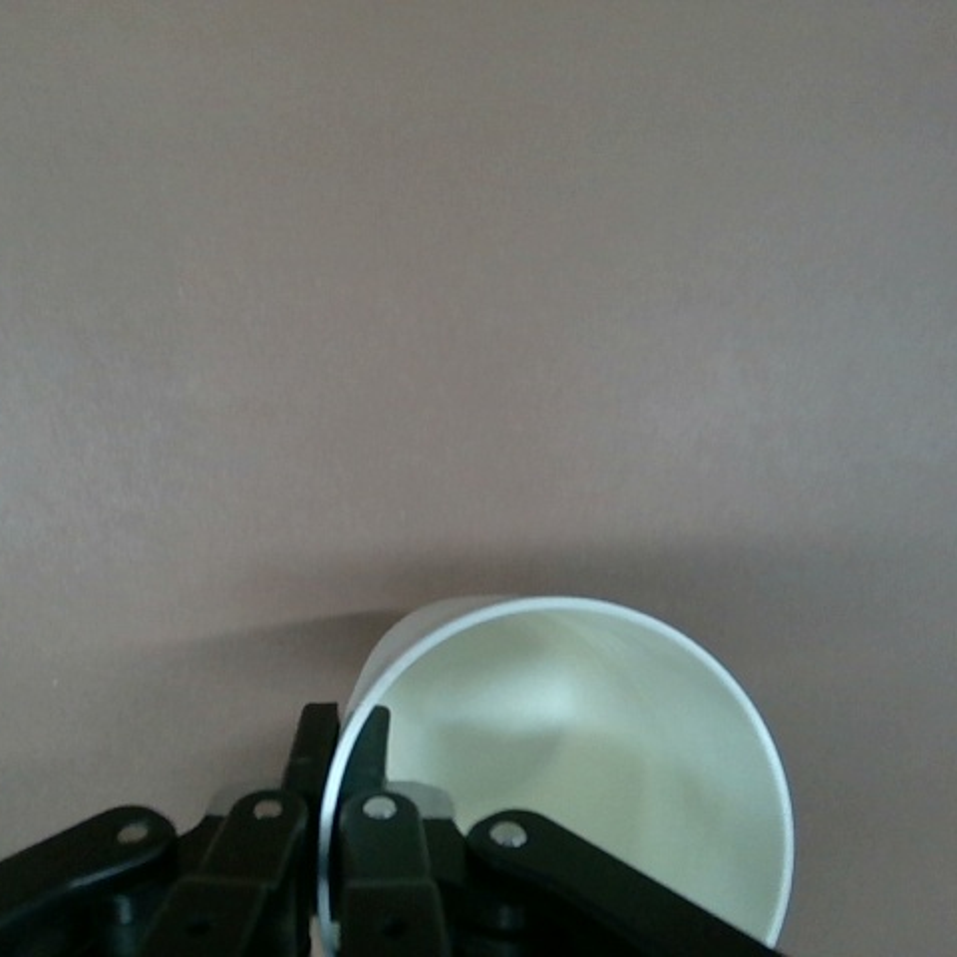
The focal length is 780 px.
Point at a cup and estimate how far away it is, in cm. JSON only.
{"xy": [569, 708], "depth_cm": 19.4}
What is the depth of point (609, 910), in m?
0.09
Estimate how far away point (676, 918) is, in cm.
9.3
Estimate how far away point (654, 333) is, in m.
0.23
